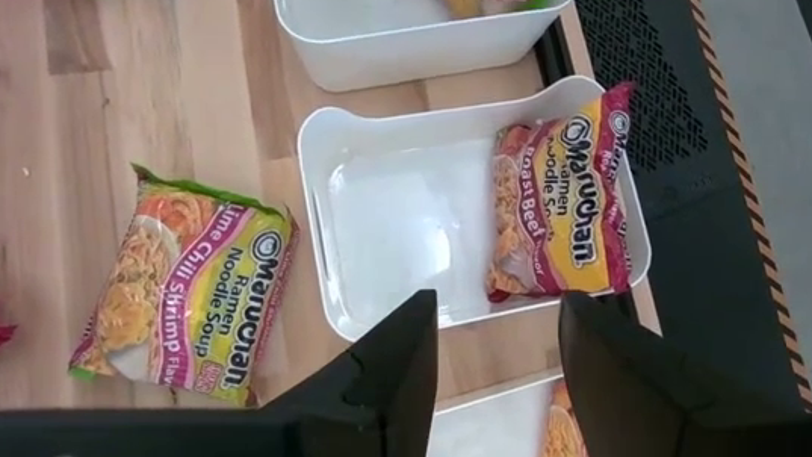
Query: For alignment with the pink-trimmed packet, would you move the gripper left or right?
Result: Right.
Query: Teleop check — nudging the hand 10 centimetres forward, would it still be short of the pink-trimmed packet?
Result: Yes.
